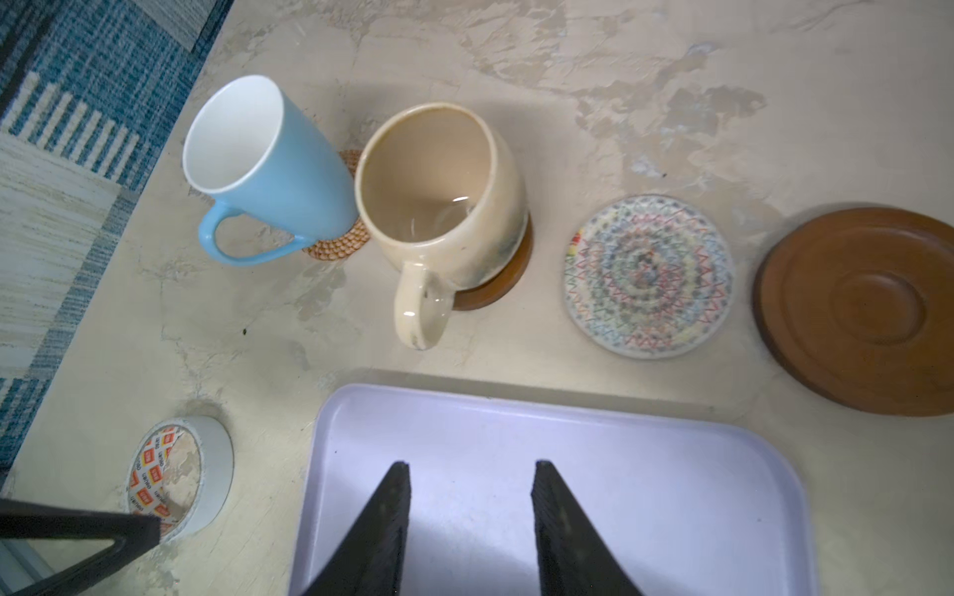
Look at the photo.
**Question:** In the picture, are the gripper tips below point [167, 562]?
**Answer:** No.

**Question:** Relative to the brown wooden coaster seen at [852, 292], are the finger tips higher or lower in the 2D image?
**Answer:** In the 2D image, the finger tips appear lower than the brown wooden coaster seen at [852, 292].

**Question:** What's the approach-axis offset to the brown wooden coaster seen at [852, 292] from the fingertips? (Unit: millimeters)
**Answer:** Estimated 112 mm.

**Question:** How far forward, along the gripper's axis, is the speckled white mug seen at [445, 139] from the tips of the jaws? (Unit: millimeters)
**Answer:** 167 mm along the approach axis.

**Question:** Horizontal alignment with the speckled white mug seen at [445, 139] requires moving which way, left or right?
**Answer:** I'm going with left.

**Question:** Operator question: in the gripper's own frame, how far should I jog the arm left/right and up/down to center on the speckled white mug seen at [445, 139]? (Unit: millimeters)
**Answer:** Shift 18 mm left and 75 mm up.

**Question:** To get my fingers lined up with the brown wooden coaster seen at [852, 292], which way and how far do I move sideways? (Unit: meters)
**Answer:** About 0.219 m right.

